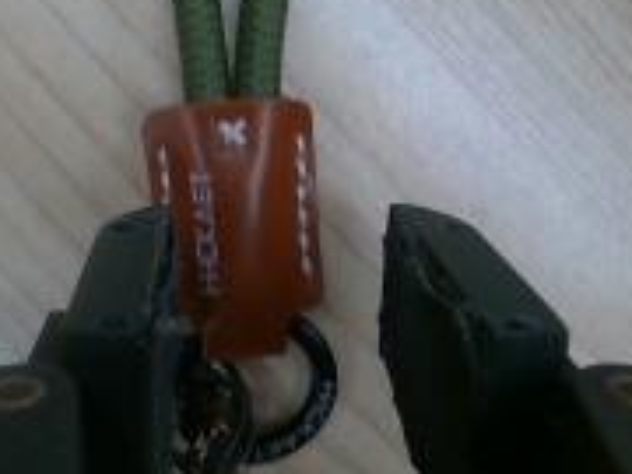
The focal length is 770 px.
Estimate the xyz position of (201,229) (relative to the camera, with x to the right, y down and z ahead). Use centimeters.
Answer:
(-1.7, -0.1, 11.0)

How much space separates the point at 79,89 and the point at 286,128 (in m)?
0.034

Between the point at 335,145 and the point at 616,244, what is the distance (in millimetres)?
49

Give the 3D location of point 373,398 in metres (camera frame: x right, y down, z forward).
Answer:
(0.009, 0.027, 0.129)

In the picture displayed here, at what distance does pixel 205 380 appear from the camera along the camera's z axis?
120mm

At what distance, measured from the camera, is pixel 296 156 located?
111 millimetres

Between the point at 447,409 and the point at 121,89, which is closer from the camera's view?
the point at 447,409

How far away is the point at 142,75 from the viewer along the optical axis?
11.7 centimetres

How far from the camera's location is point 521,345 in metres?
0.075

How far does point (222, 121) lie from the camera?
0.107 metres

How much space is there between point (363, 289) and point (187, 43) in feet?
0.157

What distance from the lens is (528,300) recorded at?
0.080 metres

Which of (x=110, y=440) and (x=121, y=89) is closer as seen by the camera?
(x=110, y=440)

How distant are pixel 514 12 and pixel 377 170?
32 millimetres

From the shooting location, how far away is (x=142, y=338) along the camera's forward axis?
0.071 meters

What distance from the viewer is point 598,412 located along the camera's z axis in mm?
71

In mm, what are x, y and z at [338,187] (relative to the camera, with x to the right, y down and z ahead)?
(3, -8, 123)

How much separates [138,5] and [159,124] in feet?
0.071

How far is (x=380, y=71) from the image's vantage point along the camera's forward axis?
0.121 metres

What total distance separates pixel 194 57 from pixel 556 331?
0.213 feet

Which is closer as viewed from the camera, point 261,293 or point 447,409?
point 447,409
